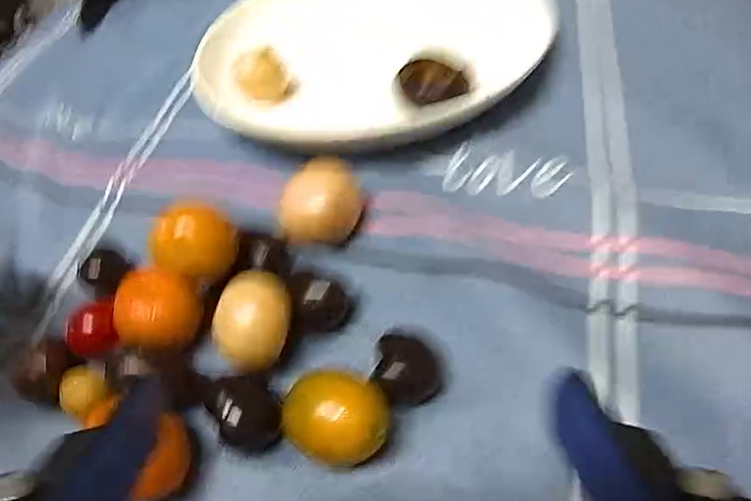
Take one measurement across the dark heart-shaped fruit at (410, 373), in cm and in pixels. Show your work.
Physical size: about 3.2 cm
Endpoints: (380, 338), (431, 398)
Size in pixels = sqrt((431 - 380)^2 + (398 - 338)^2) = 79 px
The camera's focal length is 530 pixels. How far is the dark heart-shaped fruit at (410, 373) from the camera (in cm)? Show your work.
Depth = focal length * physical size / size in pixels = 530 * 3.2 / 79 = 21.5 cm
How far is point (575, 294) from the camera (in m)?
0.22
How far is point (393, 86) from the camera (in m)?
0.31
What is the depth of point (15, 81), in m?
0.49
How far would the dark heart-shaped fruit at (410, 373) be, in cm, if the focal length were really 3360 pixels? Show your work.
Depth = focal length * physical size / size in pixels = 3360 * 3.2 / 79 = 136.1 cm
